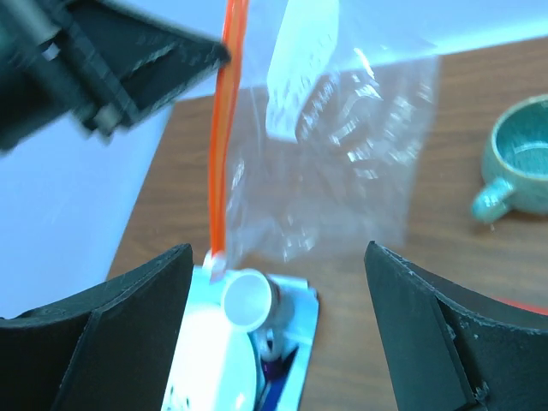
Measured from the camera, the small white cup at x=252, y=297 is 400 mm away.
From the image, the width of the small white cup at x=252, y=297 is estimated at 73 mm.
